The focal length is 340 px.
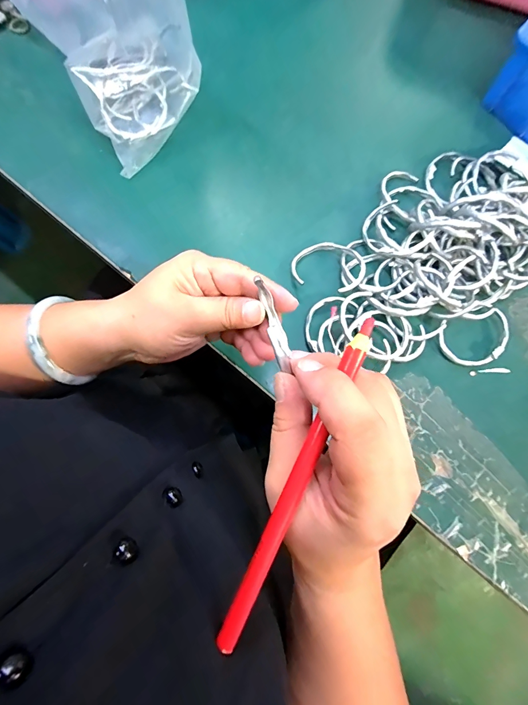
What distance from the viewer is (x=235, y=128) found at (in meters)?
0.358

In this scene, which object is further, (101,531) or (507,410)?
(507,410)

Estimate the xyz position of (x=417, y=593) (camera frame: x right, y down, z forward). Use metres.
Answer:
(0.415, 0.650, 0.916)

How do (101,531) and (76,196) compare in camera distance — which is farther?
(76,196)

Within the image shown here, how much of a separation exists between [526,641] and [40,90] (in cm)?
150.3

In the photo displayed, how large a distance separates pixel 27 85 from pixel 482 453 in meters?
0.593

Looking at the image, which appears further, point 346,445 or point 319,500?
point 319,500

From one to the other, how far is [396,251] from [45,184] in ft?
1.149

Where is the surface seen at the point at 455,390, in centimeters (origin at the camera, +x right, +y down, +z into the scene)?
(17.7, 3.5, 31.4)

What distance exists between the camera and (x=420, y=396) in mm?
311

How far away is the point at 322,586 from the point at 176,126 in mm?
402

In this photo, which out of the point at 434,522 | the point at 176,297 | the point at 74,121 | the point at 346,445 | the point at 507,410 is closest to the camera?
the point at 346,445

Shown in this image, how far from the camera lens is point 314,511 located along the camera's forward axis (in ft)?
0.492

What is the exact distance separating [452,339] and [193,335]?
0.246 meters

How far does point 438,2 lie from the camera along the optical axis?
0.451m

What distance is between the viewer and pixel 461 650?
2.921 ft

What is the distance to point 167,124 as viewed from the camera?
33.9cm

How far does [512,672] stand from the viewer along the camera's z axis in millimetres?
895

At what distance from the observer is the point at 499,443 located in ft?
1.007

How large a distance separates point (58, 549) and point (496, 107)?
56.2 cm

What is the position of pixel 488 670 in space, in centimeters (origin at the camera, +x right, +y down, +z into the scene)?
(60.7, 86.0, 91.7)

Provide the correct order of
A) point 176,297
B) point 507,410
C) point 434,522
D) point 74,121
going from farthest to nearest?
point 74,121 → point 507,410 → point 434,522 → point 176,297

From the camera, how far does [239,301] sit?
8.77 inches
